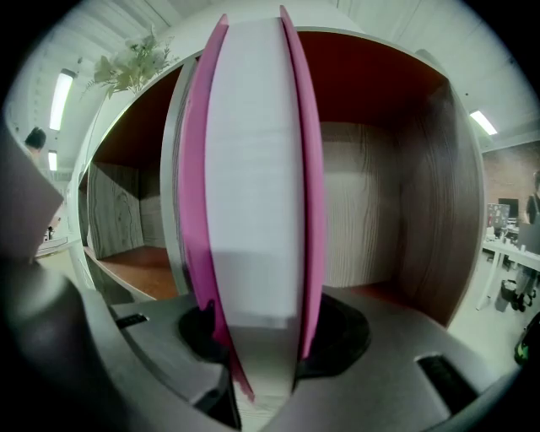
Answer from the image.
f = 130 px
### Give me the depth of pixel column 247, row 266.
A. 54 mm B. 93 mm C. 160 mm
A

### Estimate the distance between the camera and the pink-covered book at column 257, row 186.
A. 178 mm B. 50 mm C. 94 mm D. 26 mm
B

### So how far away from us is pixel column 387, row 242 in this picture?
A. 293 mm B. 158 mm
B

